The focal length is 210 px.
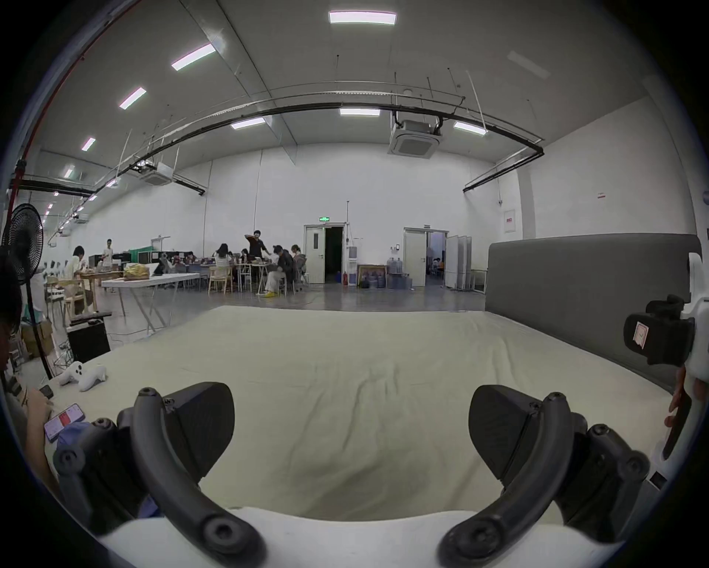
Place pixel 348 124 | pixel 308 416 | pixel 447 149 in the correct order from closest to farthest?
pixel 308 416
pixel 348 124
pixel 447 149

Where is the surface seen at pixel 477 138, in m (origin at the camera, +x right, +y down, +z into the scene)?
(4.222, -5.060, 5.259)

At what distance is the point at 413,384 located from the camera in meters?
0.514

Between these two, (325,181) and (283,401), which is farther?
(325,181)

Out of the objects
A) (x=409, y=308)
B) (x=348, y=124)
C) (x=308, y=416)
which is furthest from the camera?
(x=348, y=124)

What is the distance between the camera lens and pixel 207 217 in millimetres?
6798

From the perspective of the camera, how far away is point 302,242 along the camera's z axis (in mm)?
7143

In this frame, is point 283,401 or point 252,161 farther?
point 252,161

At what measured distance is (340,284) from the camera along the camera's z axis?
7592 millimetres

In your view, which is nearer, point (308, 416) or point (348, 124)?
point (308, 416)

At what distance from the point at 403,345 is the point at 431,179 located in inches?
312.51

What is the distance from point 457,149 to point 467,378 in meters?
8.744

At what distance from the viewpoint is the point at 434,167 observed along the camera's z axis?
22.550ft

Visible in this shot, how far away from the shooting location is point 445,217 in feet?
23.506

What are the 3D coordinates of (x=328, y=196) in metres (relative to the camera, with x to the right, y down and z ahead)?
(-0.937, -3.143, 6.970)

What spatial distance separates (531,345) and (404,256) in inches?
269.36

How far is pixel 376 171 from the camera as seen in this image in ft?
22.579

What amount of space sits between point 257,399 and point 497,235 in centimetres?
949.6

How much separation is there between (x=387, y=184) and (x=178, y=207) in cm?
890.7

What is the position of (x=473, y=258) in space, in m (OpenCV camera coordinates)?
(4.660, -1.052, 7.360)

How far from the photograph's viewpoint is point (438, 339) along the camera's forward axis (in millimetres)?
849

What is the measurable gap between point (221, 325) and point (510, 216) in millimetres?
9260

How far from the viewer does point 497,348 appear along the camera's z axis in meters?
0.704
